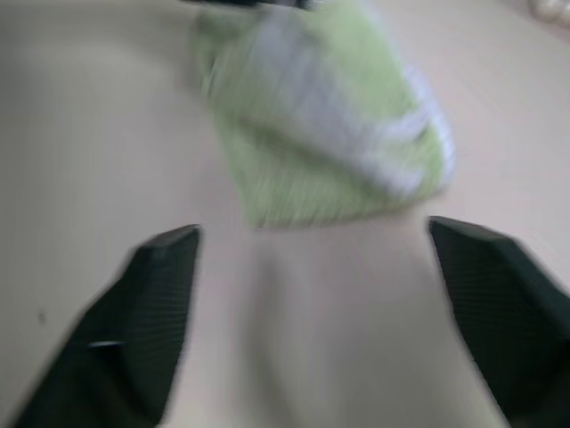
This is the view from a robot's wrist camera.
how far away is the spot at (378, 218) from the spot at (291, 403)
Options: 9.5 cm | 14.2 cm
9.5 cm
How far into the scene is the spot at (378, 218), counting from the camera?
Options: 17.5 cm | 25.2 cm | 12.1 cm | 36.4 cm
17.5 cm
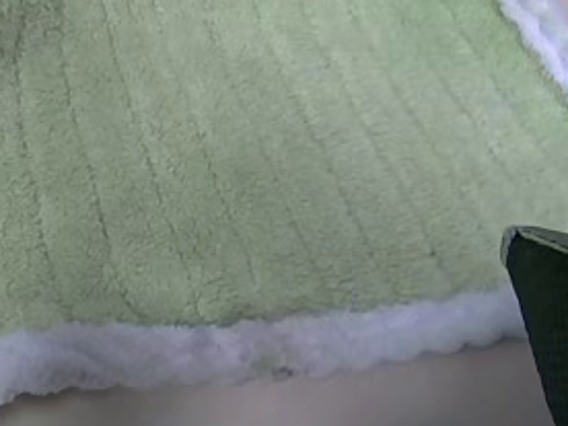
how far away is the spot at (396, 317) from the spot at (89, 36)
Options: 8.8 cm | 4.6 cm
8.8 cm
How far into the scene is the spot at (566, 278), counting from the camera?
Options: 9.4 cm | 4.4 cm
9.4 cm
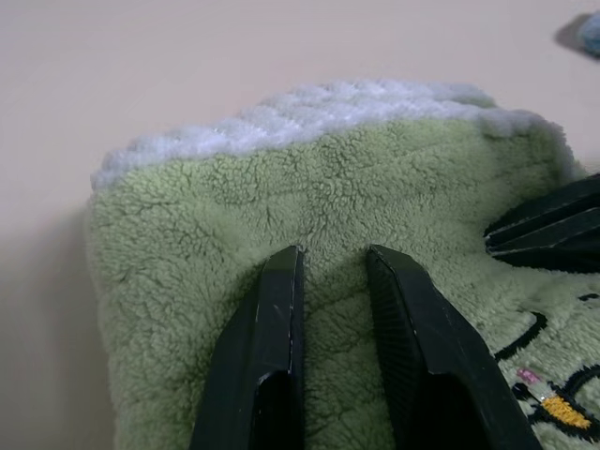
how far away is the spot at (413, 322) from the spot at (108, 349)
Options: 10.8 cm | 6.3 cm
6.3 cm
How far into the scene is the spot at (208, 138), counting from the camera?
Options: 10.5 cm | 16.4 cm | 6.7 cm
10.5 cm
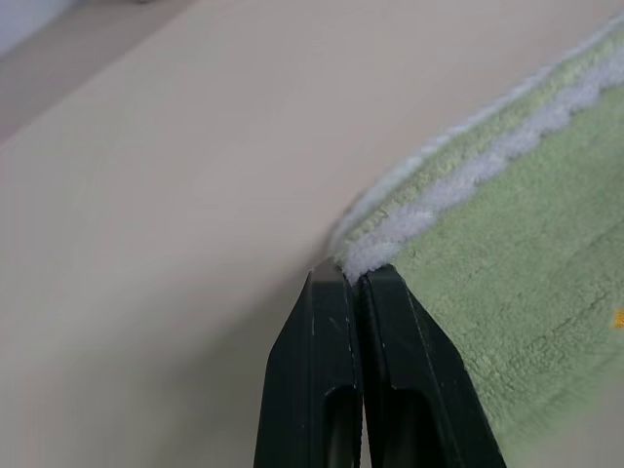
how far away is the spot at (557, 325) from the spot at (472, 323)
2.2 cm.
How far into the scene is the spot at (331, 265), counting from the camera?
Options: 22.1 cm | 34.7 cm | 9.0 cm | 14.1 cm
9.0 cm
